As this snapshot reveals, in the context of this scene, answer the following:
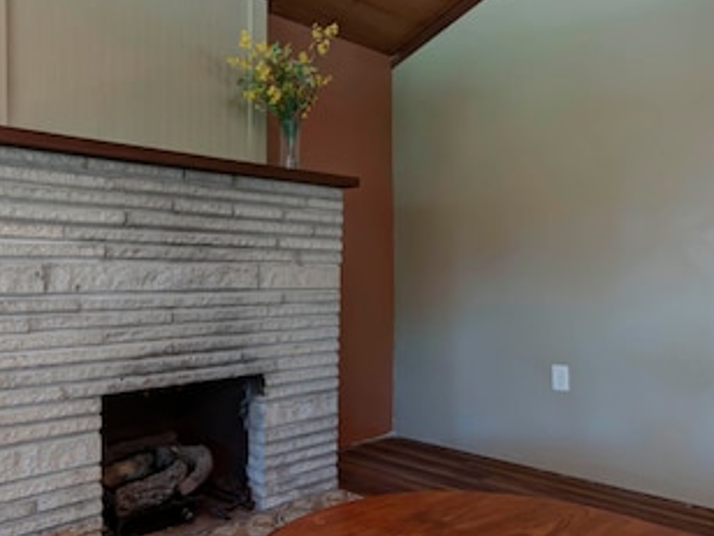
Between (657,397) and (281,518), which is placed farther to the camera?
(657,397)

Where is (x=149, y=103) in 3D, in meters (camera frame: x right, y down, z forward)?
(-0.88, -0.69, 2.74)

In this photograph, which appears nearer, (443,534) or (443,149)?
(443,534)

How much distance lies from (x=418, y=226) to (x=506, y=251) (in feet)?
1.93

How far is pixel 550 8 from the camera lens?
3.48m

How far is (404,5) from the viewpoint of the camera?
3.68m

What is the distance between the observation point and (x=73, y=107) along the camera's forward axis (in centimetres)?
249

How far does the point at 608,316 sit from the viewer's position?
3284 millimetres

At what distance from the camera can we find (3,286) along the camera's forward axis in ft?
6.32

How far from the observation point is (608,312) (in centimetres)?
329

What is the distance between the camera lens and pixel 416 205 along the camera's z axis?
4.00 metres

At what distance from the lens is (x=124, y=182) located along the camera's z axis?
2.23 meters

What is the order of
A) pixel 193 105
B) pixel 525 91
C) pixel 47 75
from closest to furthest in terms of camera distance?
pixel 47 75 < pixel 193 105 < pixel 525 91

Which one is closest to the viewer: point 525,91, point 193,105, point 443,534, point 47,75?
point 443,534

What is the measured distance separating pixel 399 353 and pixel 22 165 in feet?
8.52

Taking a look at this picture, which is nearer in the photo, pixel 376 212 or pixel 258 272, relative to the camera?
pixel 258 272

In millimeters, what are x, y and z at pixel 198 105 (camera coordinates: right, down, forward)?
(-719, -725, 2928)

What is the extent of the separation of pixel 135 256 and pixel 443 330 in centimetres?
206

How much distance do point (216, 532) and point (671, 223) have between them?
7.73 ft

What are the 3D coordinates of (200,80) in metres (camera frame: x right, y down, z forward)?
(-0.71, -0.84, 2.93)

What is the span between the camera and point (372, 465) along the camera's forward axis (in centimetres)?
347

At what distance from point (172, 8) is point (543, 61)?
1863mm

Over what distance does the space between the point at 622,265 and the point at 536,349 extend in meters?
0.59
